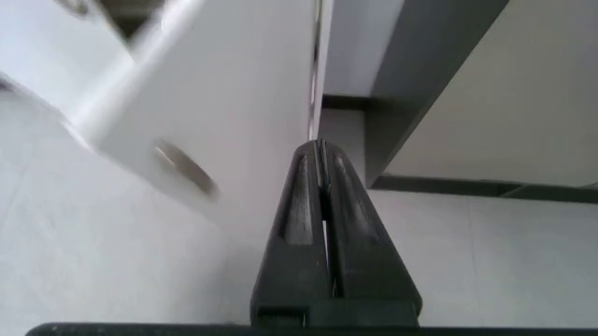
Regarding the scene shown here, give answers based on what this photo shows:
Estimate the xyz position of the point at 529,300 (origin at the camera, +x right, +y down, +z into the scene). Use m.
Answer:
(0.690, 0.397, 0.905)

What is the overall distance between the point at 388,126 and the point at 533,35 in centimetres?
40.2

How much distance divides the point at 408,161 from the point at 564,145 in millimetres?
313

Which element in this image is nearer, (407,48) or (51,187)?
(407,48)

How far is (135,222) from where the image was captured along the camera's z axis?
977mm

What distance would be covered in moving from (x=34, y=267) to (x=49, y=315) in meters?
0.16

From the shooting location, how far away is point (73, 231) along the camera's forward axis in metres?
0.97

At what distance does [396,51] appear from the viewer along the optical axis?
2.375 ft

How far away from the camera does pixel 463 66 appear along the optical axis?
42.6 centimetres

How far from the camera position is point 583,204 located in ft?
3.16

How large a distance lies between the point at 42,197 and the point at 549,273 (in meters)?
1.62

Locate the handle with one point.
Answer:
(182,173)

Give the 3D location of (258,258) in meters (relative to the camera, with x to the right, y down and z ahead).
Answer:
(-0.122, 0.282, 0.948)

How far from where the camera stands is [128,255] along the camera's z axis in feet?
3.11

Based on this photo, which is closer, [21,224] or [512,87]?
[512,87]

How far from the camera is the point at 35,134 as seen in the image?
107.3 centimetres

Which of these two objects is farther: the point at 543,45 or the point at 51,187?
the point at 51,187

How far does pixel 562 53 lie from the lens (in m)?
0.40
